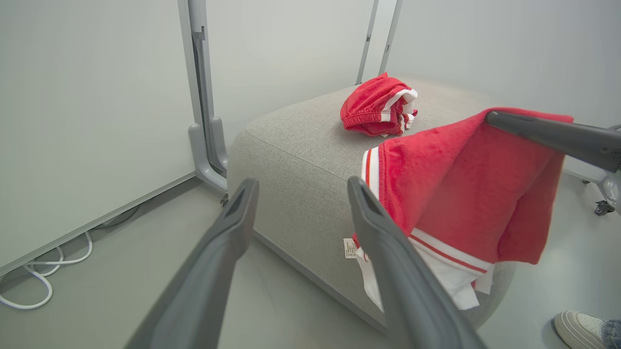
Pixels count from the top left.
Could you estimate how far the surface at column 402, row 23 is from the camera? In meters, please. 1.25 meters.
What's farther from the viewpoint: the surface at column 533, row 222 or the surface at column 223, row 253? The surface at column 533, row 222.
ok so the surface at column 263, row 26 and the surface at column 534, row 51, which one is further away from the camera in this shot The surface at column 534, row 51.
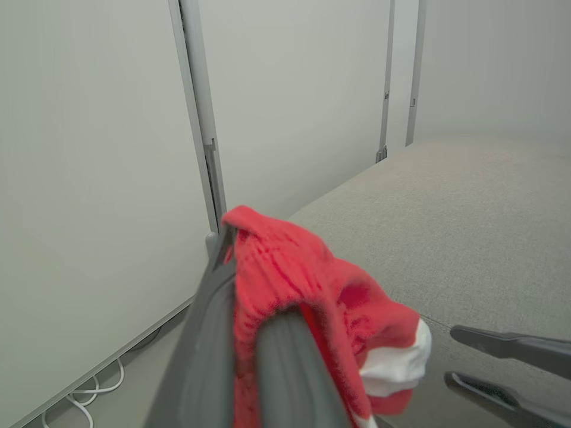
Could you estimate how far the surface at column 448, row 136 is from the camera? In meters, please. 1.17 meters.
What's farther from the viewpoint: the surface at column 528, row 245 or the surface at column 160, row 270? The surface at column 160, row 270.
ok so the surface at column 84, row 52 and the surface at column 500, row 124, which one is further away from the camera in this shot The surface at column 500, row 124.
